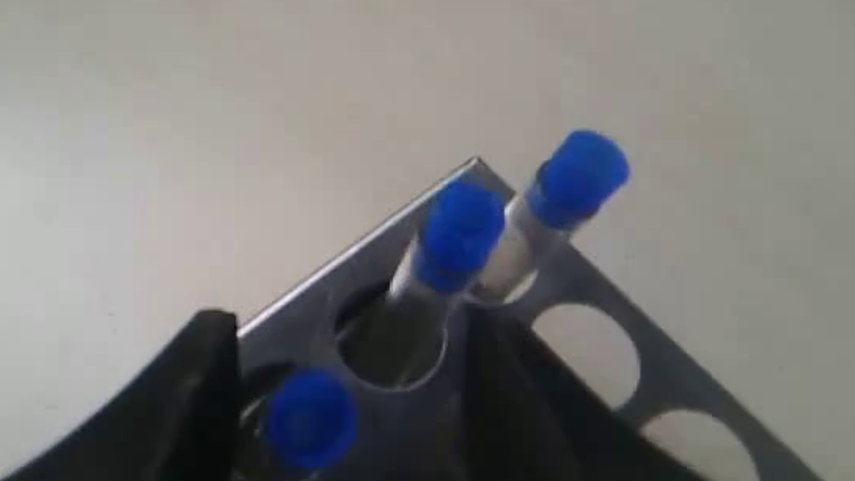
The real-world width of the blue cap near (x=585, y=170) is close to 1.1 cm.
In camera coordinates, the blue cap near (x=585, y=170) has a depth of 13.0 cm.
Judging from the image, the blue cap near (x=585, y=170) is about 1.8 cm long.
